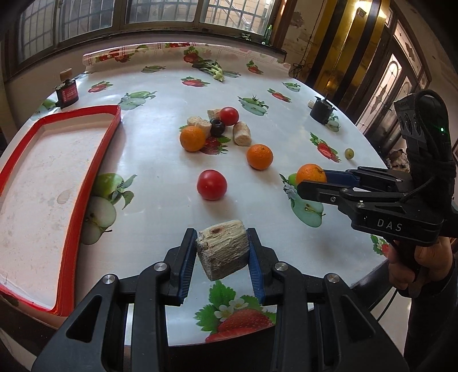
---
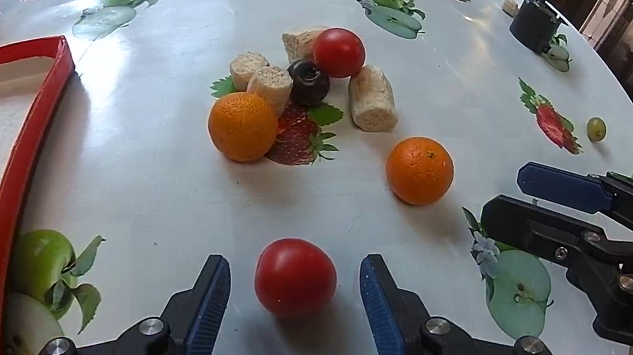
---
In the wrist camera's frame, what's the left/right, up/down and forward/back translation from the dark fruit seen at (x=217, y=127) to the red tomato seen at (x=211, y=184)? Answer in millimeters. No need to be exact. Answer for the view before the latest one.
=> 4 mm to the left, 87 mm down, 76 mm back.
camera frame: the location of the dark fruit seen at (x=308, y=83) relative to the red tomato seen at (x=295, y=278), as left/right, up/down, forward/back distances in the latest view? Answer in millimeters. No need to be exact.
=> 7 mm to the right, 90 mm up, 67 mm forward.
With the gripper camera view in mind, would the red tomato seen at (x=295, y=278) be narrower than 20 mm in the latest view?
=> No.
